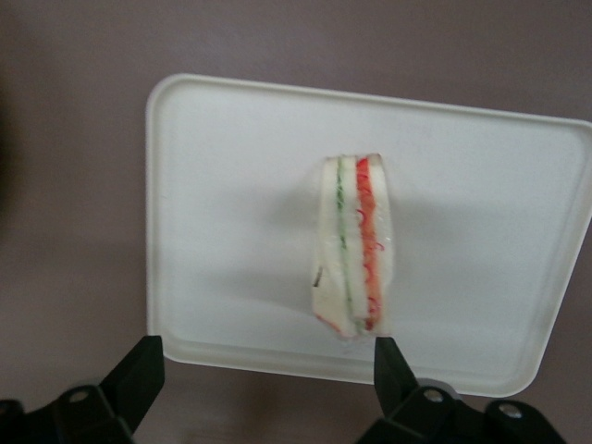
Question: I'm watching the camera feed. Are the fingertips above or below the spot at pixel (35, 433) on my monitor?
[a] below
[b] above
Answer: b

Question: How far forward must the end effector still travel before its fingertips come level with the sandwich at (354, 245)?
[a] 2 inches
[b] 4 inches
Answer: b

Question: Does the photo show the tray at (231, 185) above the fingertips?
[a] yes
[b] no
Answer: a

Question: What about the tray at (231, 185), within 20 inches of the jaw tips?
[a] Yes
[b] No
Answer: a

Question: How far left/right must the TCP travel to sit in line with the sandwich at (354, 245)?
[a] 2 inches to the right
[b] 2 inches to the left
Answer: a

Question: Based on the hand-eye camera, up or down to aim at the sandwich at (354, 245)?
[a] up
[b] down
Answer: a

